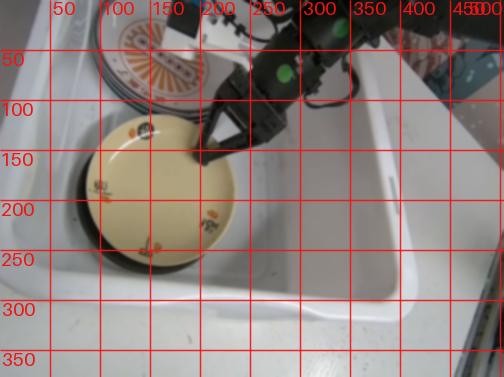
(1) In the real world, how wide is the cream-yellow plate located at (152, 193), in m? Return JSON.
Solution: {"result_m": 0.139}
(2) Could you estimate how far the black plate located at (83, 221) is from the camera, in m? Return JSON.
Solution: {"result_m": 0.329}
